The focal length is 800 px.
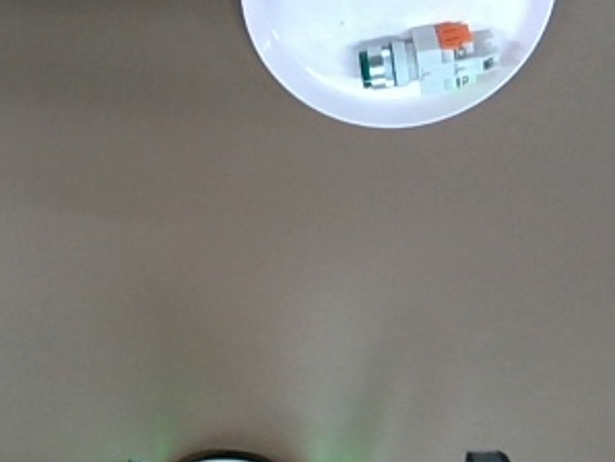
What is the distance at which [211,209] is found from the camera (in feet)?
1.906

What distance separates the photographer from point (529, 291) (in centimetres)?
62.4

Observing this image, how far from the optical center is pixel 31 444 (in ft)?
2.442

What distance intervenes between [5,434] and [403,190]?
441 mm

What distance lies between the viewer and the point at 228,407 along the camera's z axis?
27.88 inches

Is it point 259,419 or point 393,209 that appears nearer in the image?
point 393,209

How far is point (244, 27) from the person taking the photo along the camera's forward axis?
1.633 ft

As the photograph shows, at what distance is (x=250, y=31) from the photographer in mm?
480

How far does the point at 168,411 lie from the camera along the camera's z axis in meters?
0.713

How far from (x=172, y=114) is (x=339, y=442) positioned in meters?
0.355

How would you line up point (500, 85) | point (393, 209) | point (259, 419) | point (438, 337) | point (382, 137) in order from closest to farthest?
point (500, 85) < point (382, 137) < point (393, 209) < point (438, 337) < point (259, 419)

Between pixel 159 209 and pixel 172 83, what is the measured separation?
0.338 feet

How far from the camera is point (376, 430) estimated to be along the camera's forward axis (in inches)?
28.45

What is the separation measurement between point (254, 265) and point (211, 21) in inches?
7.74

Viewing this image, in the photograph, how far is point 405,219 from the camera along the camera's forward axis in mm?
585

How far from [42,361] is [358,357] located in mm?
267

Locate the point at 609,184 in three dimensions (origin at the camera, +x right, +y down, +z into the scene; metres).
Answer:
(0.212, -0.033, 0.564)

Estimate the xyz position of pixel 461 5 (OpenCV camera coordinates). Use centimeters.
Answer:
(9.4, -13.9, 48.3)

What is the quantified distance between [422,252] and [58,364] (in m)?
0.321

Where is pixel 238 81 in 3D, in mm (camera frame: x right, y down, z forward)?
(-46, -99, 520)

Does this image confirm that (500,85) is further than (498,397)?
No

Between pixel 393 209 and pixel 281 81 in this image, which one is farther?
pixel 393 209

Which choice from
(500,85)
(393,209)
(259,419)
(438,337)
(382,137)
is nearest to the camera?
(500,85)
